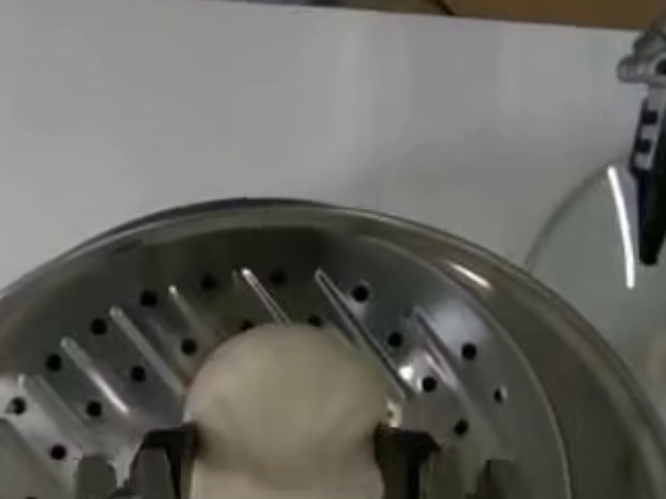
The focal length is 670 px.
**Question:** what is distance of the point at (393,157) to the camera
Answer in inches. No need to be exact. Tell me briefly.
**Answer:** Roughly 17 inches.

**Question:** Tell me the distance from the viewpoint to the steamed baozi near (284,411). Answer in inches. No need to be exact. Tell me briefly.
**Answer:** About 9 inches from the camera.

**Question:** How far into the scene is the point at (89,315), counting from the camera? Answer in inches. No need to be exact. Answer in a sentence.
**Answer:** Its depth is about 10 inches.

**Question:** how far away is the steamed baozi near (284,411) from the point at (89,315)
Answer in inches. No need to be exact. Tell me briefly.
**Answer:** Close to 4 inches.

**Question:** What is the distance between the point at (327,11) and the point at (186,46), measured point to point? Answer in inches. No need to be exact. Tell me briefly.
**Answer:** About 4 inches.

